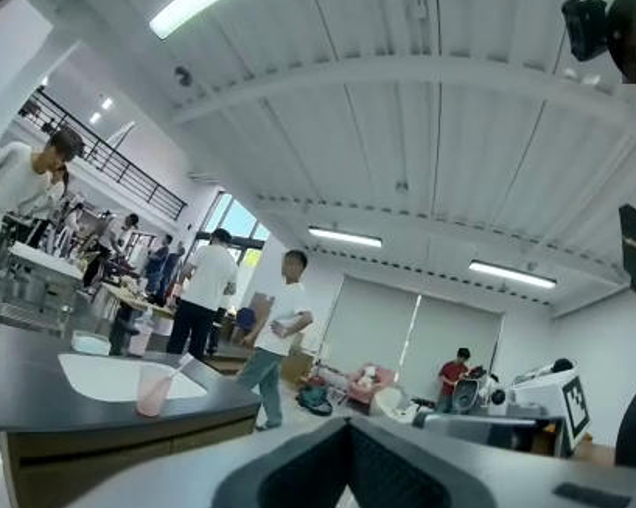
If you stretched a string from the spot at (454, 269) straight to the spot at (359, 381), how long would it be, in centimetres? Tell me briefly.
Measured in 3D, the distance from the spot at (454, 269) to the spot at (359, 381) is 253.6 centimetres.
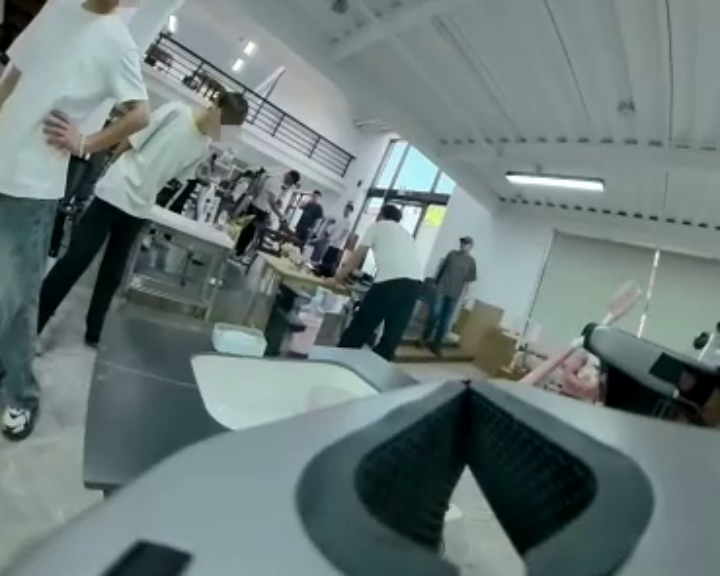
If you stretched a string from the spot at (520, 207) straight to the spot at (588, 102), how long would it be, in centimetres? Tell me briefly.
Measured in 3D, the distance from the spot at (520, 207) to the spot at (588, 102) is 270.2 centimetres.
